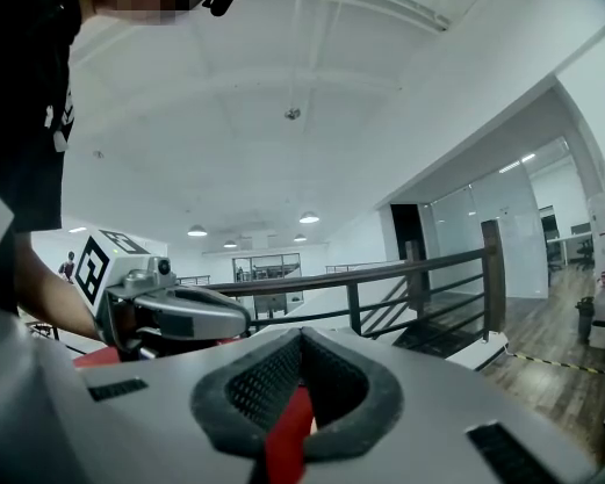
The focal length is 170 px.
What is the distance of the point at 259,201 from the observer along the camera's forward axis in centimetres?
563.0

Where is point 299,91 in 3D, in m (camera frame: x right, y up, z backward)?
(-0.048, 2.423, -2.308)

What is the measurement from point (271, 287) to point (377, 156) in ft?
11.07

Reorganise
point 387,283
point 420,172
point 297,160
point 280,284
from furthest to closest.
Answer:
point 297,160 > point 387,283 > point 420,172 > point 280,284

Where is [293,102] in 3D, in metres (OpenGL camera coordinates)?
(-0.151, 2.379, -2.535)

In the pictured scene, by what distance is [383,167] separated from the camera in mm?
3057

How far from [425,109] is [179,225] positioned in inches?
305.35

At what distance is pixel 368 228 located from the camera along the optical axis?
177.44 inches

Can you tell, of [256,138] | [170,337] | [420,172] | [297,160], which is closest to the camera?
[170,337]

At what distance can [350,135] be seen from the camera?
3432mm

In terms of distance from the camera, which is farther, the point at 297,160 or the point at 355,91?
the point at 297,160

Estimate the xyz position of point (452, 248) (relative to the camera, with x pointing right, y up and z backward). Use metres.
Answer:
(3.727, -0.165, -3.603)

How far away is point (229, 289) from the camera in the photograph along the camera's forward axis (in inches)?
36.25

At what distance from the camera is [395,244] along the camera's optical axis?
12.887 feet

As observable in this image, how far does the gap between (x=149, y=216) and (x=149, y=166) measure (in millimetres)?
2454

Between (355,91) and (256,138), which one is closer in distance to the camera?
(355,91)

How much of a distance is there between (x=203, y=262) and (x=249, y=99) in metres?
6.32

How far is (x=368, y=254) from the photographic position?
466.4 centimetres

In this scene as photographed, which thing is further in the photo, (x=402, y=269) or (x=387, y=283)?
(x=387, y=283)

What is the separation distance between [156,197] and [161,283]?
6.09 meters

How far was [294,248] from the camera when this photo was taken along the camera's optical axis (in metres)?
6.97

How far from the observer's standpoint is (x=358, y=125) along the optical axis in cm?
317.1

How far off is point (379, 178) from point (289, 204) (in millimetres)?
3360
